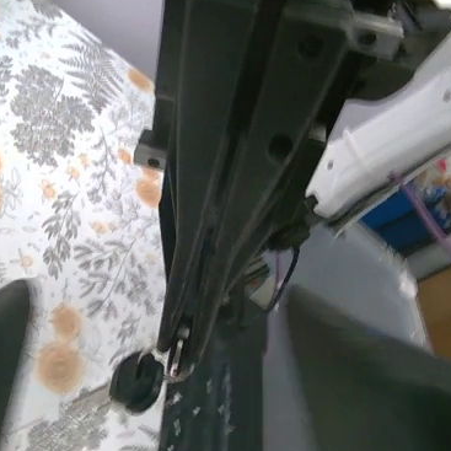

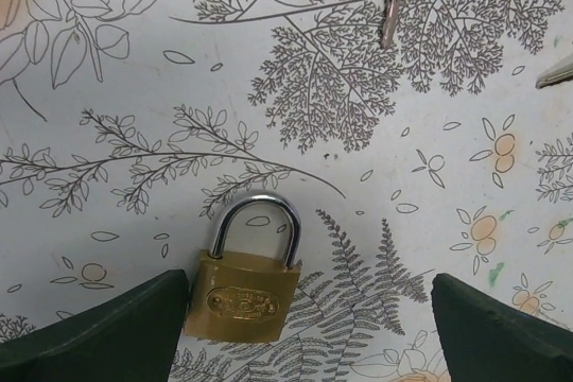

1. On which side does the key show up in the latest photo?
right
